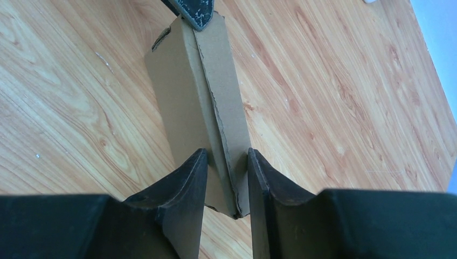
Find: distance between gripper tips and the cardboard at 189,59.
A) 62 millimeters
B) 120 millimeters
A)
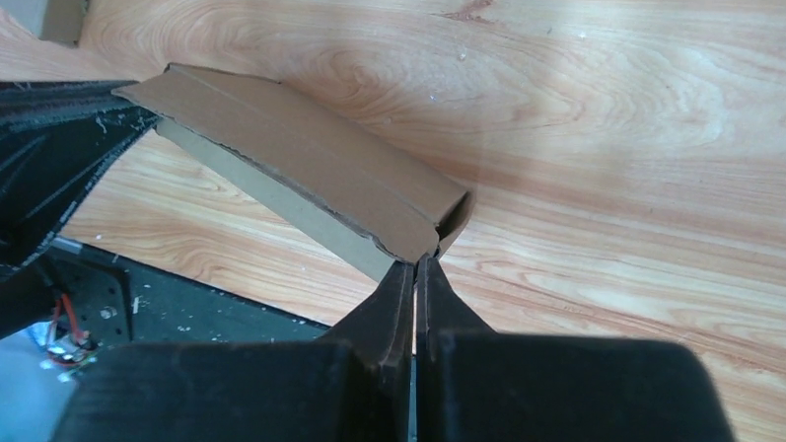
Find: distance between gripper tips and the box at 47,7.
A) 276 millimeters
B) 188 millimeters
A)
